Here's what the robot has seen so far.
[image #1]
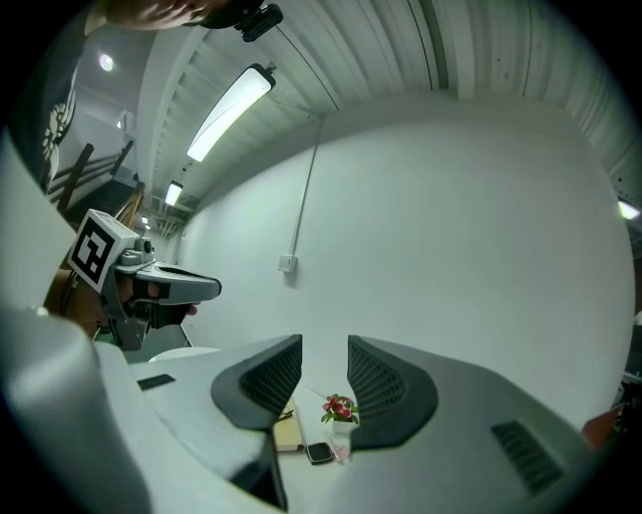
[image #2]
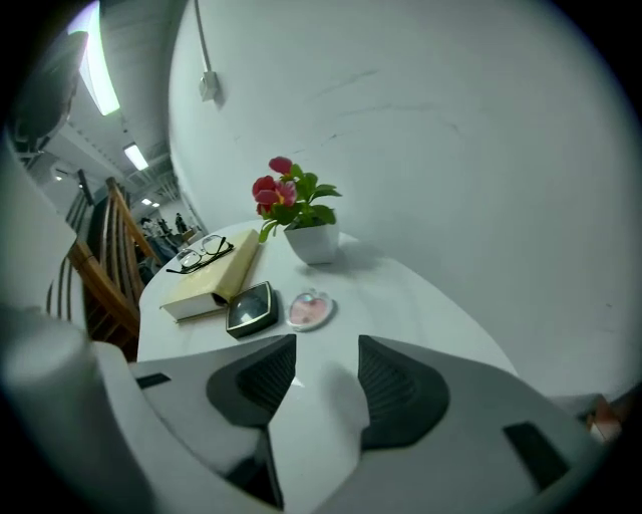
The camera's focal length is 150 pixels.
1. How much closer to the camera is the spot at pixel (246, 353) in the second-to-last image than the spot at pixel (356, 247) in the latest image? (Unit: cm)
18.7 centimetres.
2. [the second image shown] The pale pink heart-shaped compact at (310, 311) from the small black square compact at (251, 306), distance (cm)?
7.7 centimetres.
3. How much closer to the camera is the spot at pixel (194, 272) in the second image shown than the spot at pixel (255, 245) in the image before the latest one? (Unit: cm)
78.3 centimetres.
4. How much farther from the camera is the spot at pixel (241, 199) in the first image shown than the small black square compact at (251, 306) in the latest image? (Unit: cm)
116.5 centimetres.
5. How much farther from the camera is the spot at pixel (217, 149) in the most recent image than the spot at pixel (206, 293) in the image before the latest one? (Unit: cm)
36.9 centimetres.
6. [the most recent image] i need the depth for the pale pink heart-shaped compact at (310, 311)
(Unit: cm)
16.9 centimetres.
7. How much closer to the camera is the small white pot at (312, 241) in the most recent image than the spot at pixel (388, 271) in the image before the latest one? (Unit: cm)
34.2 centimetres.
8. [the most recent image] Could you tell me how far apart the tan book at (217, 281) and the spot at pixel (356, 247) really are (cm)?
23.2 centimetres.
